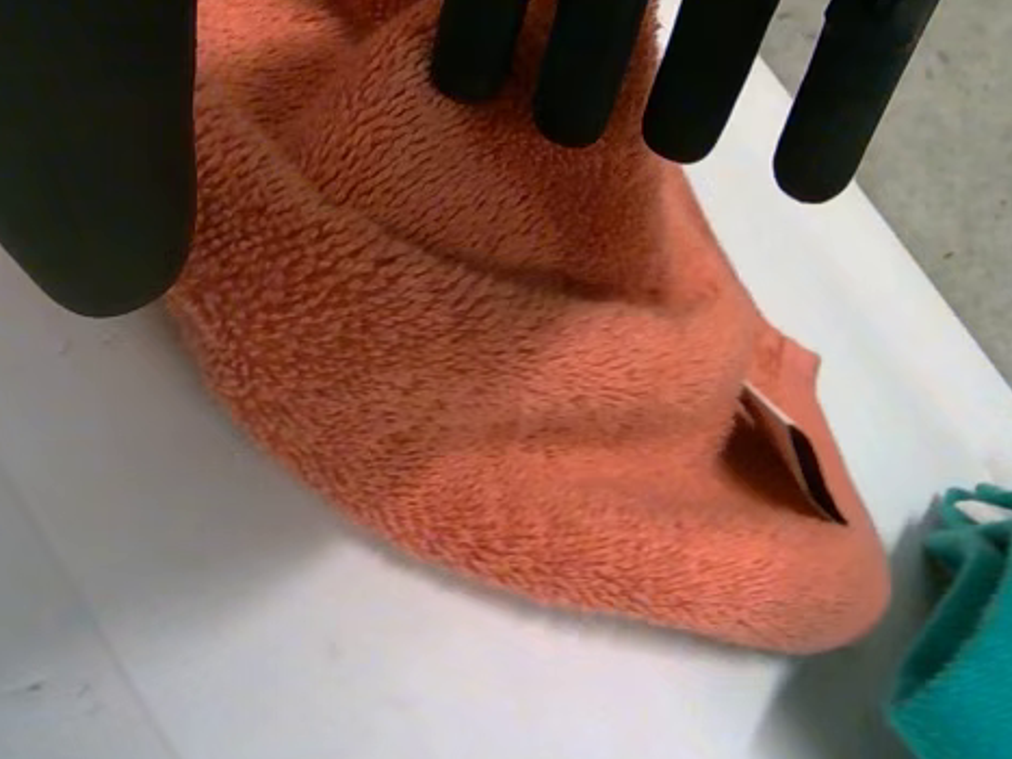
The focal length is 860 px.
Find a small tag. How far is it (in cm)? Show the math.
Position in the image: (785, 434)
Endpoints: (751, 384), (845, 524)
Span in pixels = √((845 - 751)² + (524 - 384)²) = 169 px
Physical span ≈ 3.9 cm
Depth = focal length · physical span / span in pixels = 860 · 3.9 / 169 = 19.8 cm
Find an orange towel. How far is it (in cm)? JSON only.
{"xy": [488, 330], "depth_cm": 13.6}
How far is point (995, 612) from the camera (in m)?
0.157
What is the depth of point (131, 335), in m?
0.128
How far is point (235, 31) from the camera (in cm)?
17.0
